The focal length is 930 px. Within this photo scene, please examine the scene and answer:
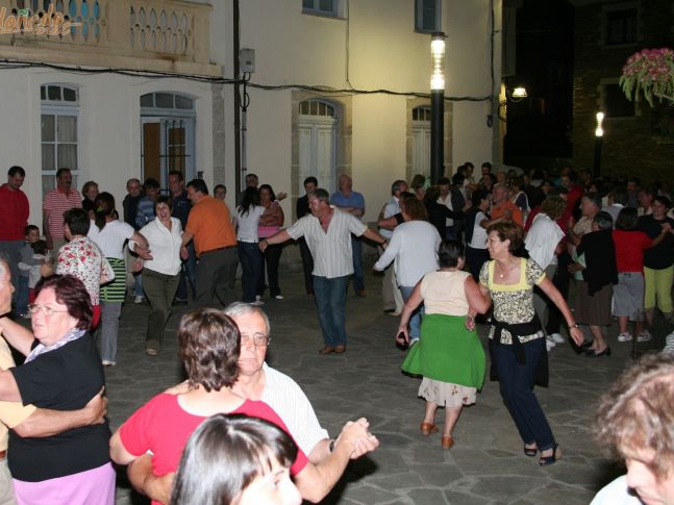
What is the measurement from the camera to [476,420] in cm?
824

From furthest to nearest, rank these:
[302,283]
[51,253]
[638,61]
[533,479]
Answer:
1. [302,283]
2. [51,253]
3. [533,479]
4. [638,61]

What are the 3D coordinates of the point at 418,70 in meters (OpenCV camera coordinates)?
(1.83, -4.10, 20.88)

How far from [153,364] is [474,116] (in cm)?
1441

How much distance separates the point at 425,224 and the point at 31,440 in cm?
650

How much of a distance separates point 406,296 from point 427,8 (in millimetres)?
12748

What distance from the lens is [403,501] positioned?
638cm

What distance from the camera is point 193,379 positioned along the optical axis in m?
3.62

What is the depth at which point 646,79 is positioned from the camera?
5423 millimetres

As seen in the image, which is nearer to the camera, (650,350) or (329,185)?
(650,350)

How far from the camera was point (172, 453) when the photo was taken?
3464 millimetres

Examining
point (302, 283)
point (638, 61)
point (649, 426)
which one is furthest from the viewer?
point (302, 283)

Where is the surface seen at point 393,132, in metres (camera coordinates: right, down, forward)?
(1.23, -2.63, 20.38)

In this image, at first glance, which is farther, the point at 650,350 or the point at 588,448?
the point at 650,350

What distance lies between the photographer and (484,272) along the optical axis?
282 inches

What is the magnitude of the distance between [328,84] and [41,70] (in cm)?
641

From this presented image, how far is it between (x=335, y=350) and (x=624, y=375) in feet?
26.7

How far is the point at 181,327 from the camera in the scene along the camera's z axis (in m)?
3.76

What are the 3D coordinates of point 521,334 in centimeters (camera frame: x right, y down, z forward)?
(137, 61, 691)

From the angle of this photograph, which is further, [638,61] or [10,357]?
[638,61]

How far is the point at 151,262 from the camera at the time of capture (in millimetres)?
10115

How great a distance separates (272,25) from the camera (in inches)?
683

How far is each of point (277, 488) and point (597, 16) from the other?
34.0 meters
